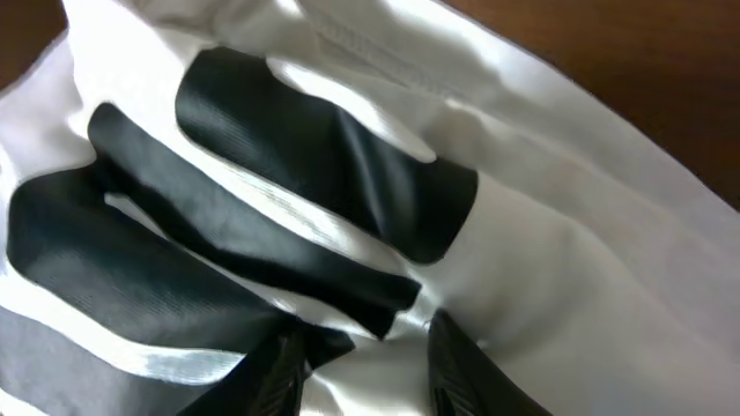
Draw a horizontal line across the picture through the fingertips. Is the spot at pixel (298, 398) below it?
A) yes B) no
A) yes

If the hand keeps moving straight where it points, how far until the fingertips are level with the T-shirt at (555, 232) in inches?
0.4 in

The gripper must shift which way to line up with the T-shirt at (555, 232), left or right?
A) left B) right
B) right

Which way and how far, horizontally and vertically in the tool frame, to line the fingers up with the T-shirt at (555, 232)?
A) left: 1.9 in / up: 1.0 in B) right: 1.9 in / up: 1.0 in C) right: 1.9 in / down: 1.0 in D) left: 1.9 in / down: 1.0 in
B) right: 1.9 in / up: 1.0 in

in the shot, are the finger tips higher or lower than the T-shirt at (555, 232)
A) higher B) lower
B) lower

